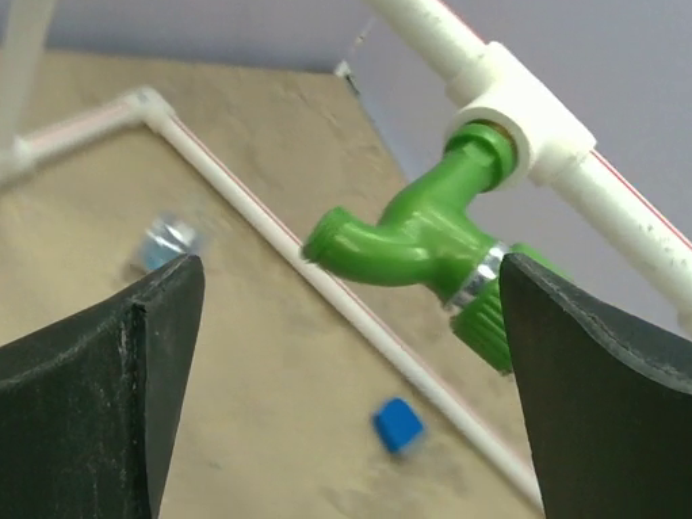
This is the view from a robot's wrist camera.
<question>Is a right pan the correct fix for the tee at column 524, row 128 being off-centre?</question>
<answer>Yes.</answer>
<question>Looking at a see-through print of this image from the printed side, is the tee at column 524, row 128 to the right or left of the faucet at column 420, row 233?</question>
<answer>Right.</answer>
